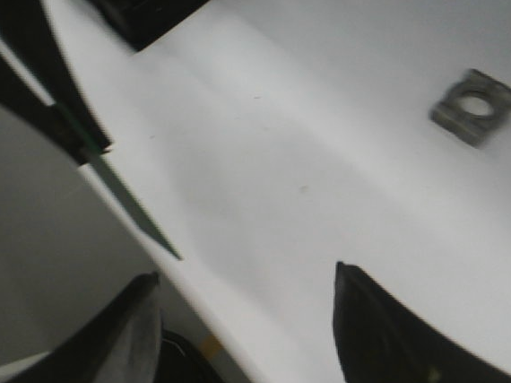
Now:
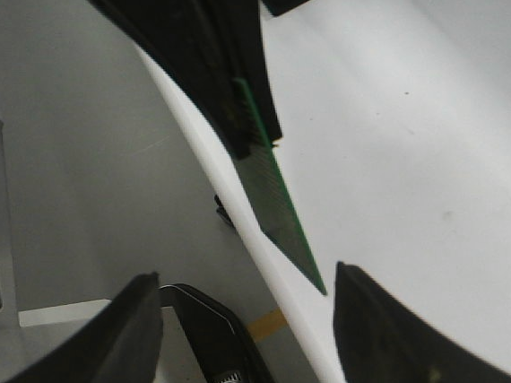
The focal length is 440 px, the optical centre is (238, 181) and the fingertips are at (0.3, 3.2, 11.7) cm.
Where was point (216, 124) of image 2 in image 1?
[52, 141]
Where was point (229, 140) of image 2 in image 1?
[68, 152]
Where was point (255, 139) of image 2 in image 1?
[88, 148]
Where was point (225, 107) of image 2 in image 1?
[54, 126]
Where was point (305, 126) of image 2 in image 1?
[177, 139]
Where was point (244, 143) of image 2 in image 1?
[81, 153]
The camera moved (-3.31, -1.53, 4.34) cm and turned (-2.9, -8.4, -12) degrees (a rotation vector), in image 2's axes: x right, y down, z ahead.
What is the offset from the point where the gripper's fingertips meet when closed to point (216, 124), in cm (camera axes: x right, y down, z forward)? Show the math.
Match in image 1: (52, 141)
Lens distortion: small
With the camera's turn undone = (52, 141) rotated by (2.9, 8.4, 12) degrees = (136, 91)
Parallax in x = 136 − 216 = -80 px
Pixels from centre = 136 − 238 = -102 px
Depth = (focal length × move right − pixels from centre × move ahead) ÷ parallax = (440 × (-3.31) − (-102) × 4.34) ÷ (-80) = (-1456.4 − (-442.68)) ÷ (-80) = -1013.72 ÷ (-80) = 12.7 cm
Right of the camera = (x − centre x) × depth ÷ focal length = (216 − 238) × 12.7 ÷ 440 = -0.6 cm
Down from the camera = (y − centre y) × depth ÷ focal length = (124 − 181) × 12.7 ÷ 440 = -1.6 cm
From the fingertips = (right, down, depth) − fingertips = (-0.6, -1.6, 12.7) − (0.3, 3.2, 11.7) = (-0.9, -4.8, 1.0) cm
Between the fingers? no
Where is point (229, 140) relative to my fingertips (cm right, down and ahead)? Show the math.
Match in image 1: (68, 152)
Lens distortion: small
With the camera's turn undone = (68, 152) rotated by (2.9, 8.4, 12) degrees = (149, 104)
Parallax in x = 149 − 229 = -80 px
Pixels from centre = 149 − 238 = -89 px
Depth = (focal length × move right − pixels from centre × move ahead) ÷ parallax = (440 × (-3.31) − (-89) × 4.34) ÷ (-80) = (-1456.4 − (-386.26)) ÷ (-80) = -1070.14 ÷ (-80) = 13.4 cm
Right of the camera = (x − centre x) × depth ÷ focal length = (229 − 238) × 13.4 ÷ 440 = -0.3 cm
Down from the camera = (y − centre y) × depth ÷ focal length = (140 − 181) × 13.4 ÷ 440 = -1.2 cm
From the fingertips = (right, down, depth) − fingertips = (-0.3, -1.2, 13.4) − (0.3, 3.2, 11.7) = (-0.6, -4.4, 1.7) cm
Between the fingers? no
